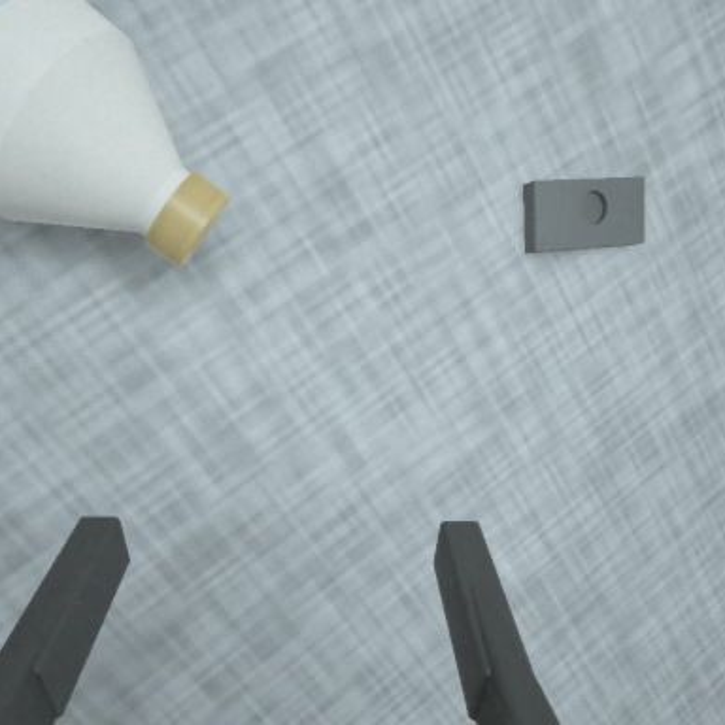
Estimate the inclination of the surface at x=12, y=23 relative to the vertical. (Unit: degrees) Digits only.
74
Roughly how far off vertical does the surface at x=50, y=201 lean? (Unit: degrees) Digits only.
29
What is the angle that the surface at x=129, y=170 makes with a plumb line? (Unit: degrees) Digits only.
57
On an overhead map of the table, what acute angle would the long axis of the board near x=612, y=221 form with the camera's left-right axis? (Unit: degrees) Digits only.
5
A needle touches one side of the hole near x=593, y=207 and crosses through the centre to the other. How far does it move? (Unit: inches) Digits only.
0.6
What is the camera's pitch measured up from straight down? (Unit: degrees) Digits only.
20
